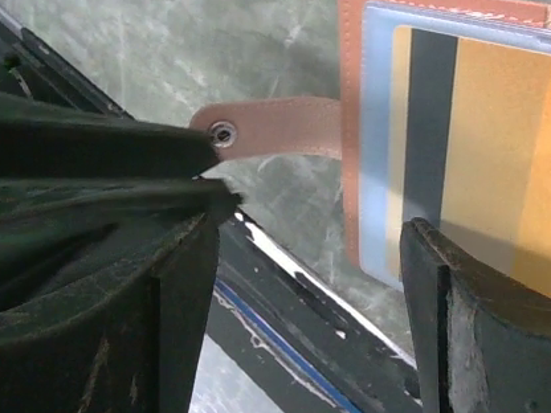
Estimate depth: the surface at (379,334).
[1] 0.371 m
[2] 0.214 m
2
How far from the camera would you say the surface at (239,221) is?
[1] 0.144 m
[2] 0.082 m
[3] 0.255 m
[4] 0.046 m
3
depth of the surface at (103,65)
[1] 0.287 m
[2] 0.197 m
1
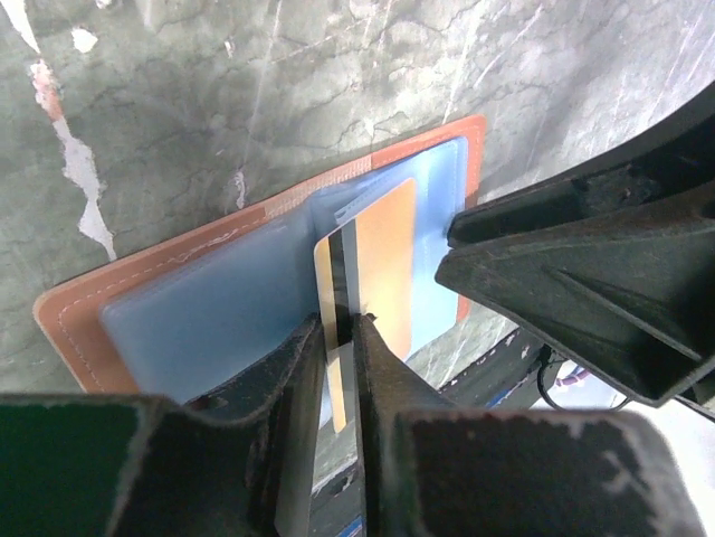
Estimate depth: the surface at (26,178).
[1] 0.146 m
[2] 0.053 m
[3] 0.088 m
[4] 0.032 m
3
How far from the camera would you say the surface at (372,35) is?
[1] 0.128 m
[2] 0.062 m
1
depth of the surface at (458,299)
[1] 0.090 m
[2] 0.140 m
[3] 0.219 m
3
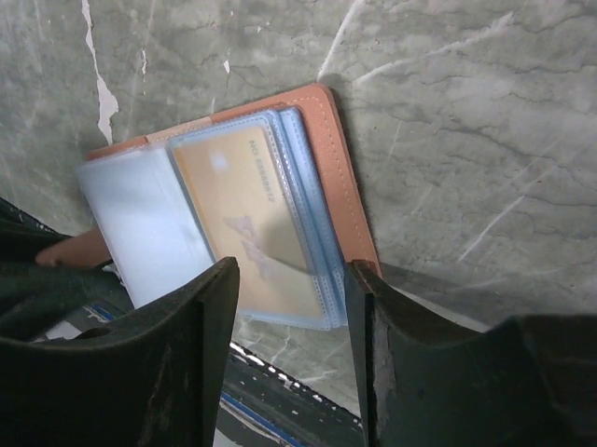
Estimate depth: the surface at (277,305).
[1] 0.170 m
[2] 0.108 m
[3] 0.270 m
1
How far from the camera would you say the surface at (227,257) is?
[1] 0.147 m
[2] 0.076 m
[3] 0.284 m
1
depth of the surface at (485,32)
[1] 0.230 m
[2] 0.063 m
[3] 0.097 m
[4] 0.149 m
3
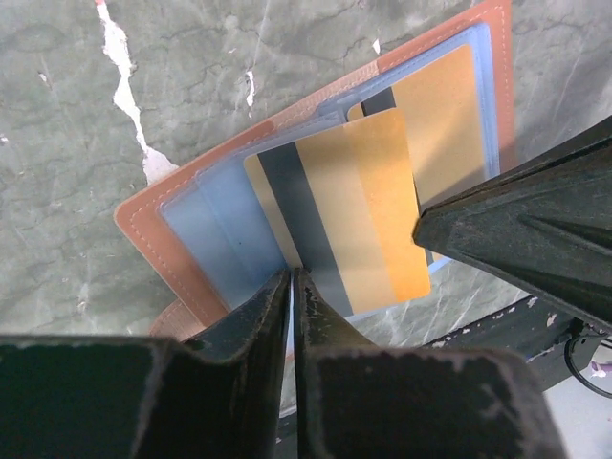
Estimate depth: the surface at (389,65).
[1] 0.136 m
[2] 0.201 m
1
How far from the camera would you say the surface at (425,326) is?
[1] 0.414 m
[2] 0.799 m
[3] 0.214 m
3
depth of the surface at (198,210)
[1] 0.076 m
[2] 0.127 m
[3] 0.028 m
[4] 0.046 m
2
